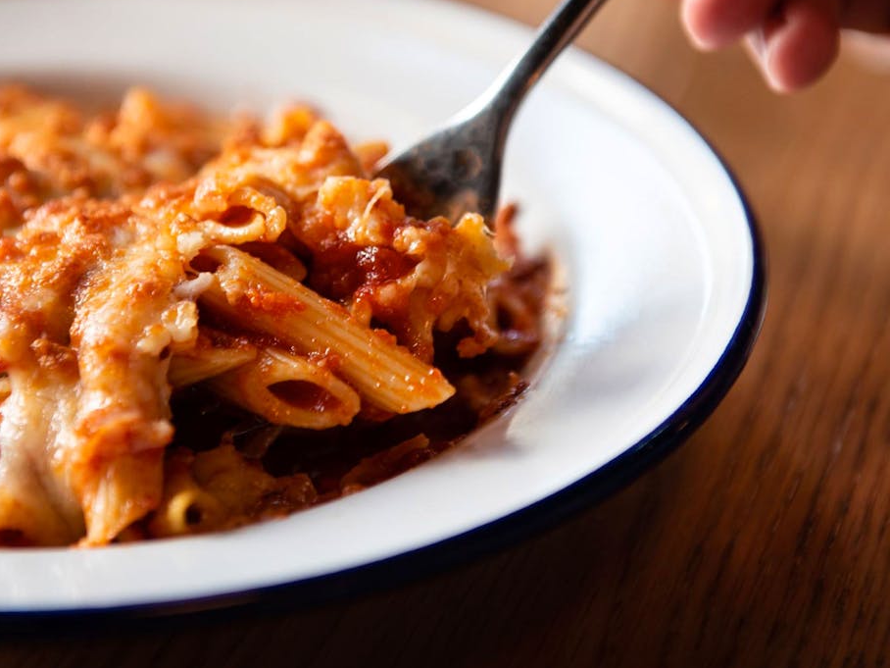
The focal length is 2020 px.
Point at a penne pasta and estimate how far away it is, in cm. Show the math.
Position in the image: (321, 333)
Opposite edges: (203, 255), (443, 400)
Size in the image = sqrt((443 - 203)**2 + (400 - 255)**2) = 280 px
Real size ~ 4.5 cm
Distance = focal length * real size / size in the image = 2020 * 4.5 / 280 = 32.5 cm
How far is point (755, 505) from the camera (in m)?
0.333
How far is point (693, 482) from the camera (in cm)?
33.7
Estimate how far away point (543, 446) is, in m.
0.306
